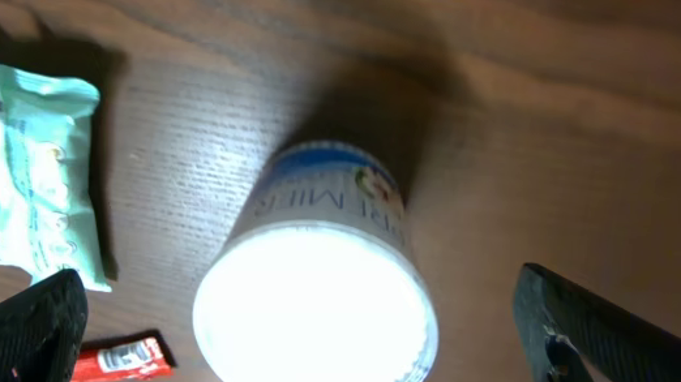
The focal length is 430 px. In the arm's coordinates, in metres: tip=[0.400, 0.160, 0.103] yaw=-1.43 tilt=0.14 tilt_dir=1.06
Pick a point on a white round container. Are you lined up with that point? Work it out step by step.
White round container: at (315, 313)
Spot straight below the gripper: (306, 219)
Error right in the picture ≈ 0.004 m
Error up in the picture ≈ -0.030 m
Picture right, in the arm's axes = (cos(yaw), sin(yaw)) = (cos(-1.43), sin(-1.43)) = (0.140, -0.990)
Picture up, in the arm's axes = (-sin(yaw), cos(yaw)) = (0.990, 0.140)
Move = error right * picture right + error up * picture up = 0.004 * (0.140, -0.990) + (-0.030) * (0.990, 0.140) = (-0.029, -0.008) m
New position = tip + move = (0.400, 0.160) + (-0.029, -0.008) = (0.371, 0.152) m
Length of the move = sqrt((-0.029)^2 + (-0.008)^2) = 0.030 m
Lined up (within 0.02 m)? 0.030 >= 0.02, so no
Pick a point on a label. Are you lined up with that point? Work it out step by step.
Label: at (324, 184)
Spot straight below the gripper: (306, 219)
Error right in the picture ≈ 0.004 m
Error up in the picture ≈ 0.001 m
Picture right, in the arm's axes = (cos(yaw), sin(yaw)) = (cos(-1.43), sin(-1.43)) = (0.140, -0.990)
Picture up, in the arm's axes = (-sin(yaw), cos(yaw)) = (0.990, 0.140)
Move = error right * picture right + error up * picture up = 0.004 * (0.140, -0.990) + 0.001 * (0.990, 0.140) = (0.002, -0.004) m
New position = tip + move = (0.400, 0.160) + (0.002, -0.004) = (0.402, 0.156) m
Length of the move = sqrt(0.002^2 + (-0.004)^2) = 0.004 m
Lined up (within 0.02 m)? 0.004 < 0.02, so yes
